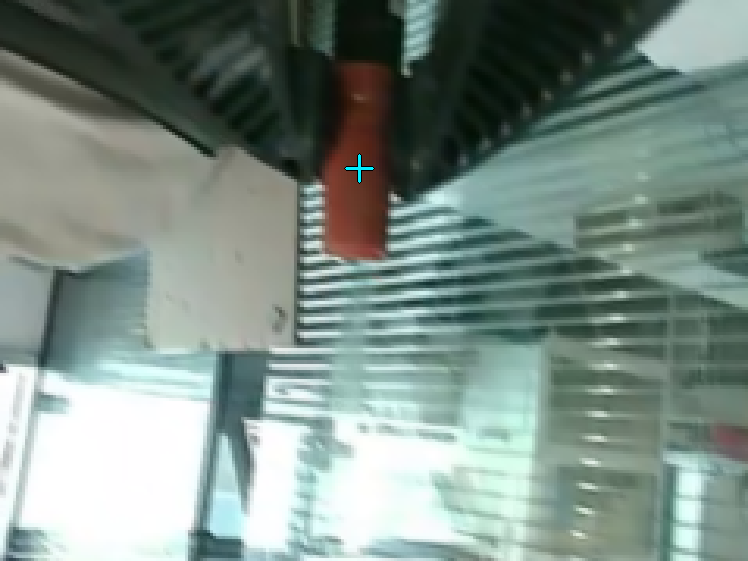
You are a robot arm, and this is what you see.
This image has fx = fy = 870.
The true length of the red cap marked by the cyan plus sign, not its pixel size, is 0.03 m.
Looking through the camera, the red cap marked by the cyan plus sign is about 0.13 m away.
